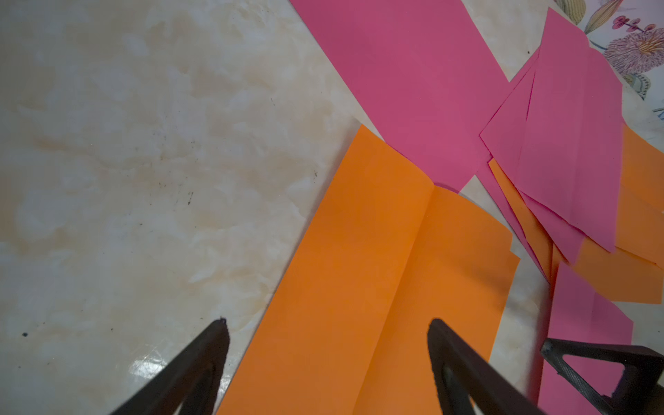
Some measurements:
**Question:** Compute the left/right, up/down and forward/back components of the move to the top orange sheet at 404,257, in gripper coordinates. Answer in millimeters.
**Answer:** Right: 71 millimeters; down: 54 millimeters; forward: 112 millimeters.

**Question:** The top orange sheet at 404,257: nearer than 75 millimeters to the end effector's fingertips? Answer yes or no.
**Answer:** No.

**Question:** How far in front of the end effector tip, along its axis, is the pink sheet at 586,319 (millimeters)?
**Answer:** ~150 millimeters.

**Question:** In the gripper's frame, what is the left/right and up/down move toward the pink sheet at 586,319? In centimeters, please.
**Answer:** Right: 34.8 centimeters; down: 18.4 centimeters.

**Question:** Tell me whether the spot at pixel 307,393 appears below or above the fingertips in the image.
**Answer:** Below.

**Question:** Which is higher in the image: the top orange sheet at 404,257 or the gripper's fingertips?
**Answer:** The top orange sheet at 404,257.

